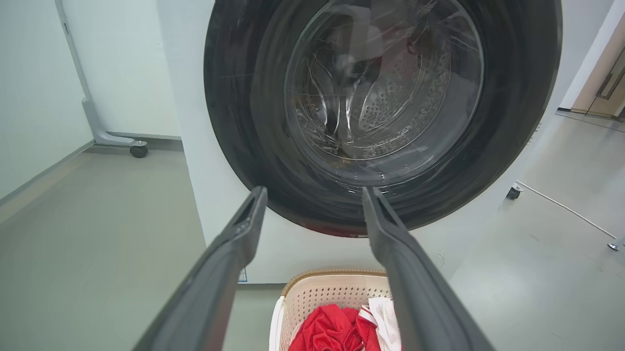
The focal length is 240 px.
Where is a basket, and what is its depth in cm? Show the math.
Position in the image: (342, 286)
Endpoints: (271, 324), (374, 270)
Size in the image = sqrt((374 - 271)^2 + (324 - 270)^2) = 116 px
Actual size: about 22.1 cm
Depth = focal length * actual size / size in the image = 240 * 22.1 / 116 = 45.7 cm
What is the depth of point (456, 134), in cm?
39.8
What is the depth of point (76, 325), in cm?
48.2
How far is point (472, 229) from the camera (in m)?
0.506
